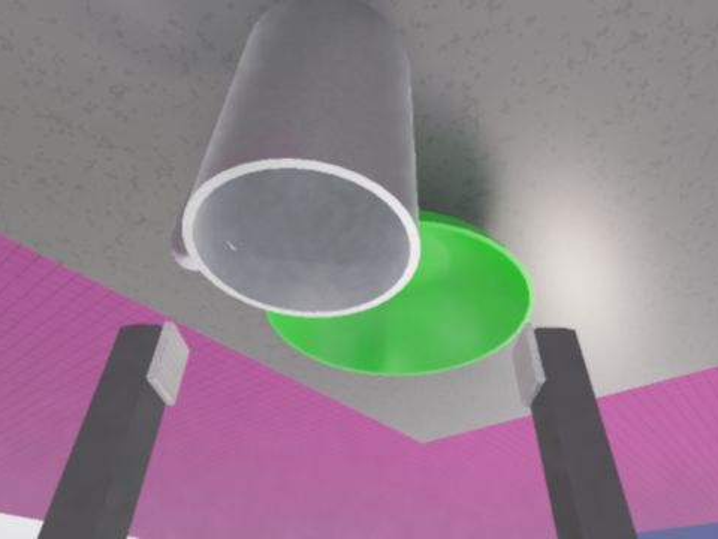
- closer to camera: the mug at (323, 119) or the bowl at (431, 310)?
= mug
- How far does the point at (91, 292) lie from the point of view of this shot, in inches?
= 57.9
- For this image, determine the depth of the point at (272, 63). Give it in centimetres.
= 17.0
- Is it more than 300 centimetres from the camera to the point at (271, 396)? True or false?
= false
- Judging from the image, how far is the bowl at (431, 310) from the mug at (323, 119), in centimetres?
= 23.6
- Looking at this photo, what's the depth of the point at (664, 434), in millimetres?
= 2195
